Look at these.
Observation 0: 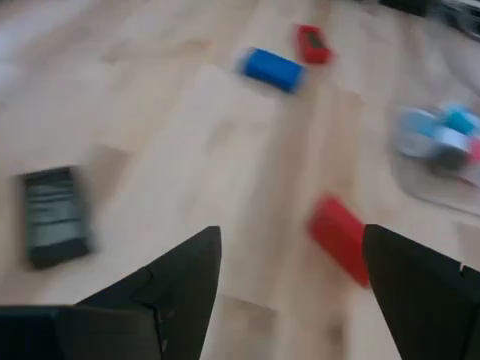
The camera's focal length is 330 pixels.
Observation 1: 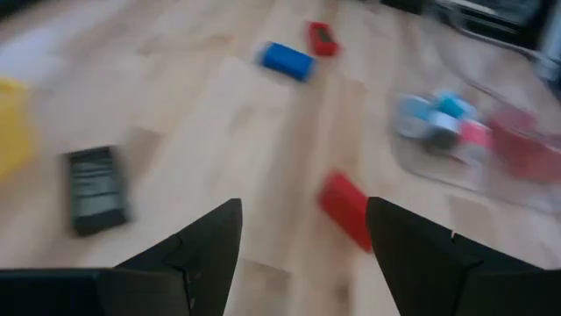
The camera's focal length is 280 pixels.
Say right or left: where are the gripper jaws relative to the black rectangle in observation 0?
right
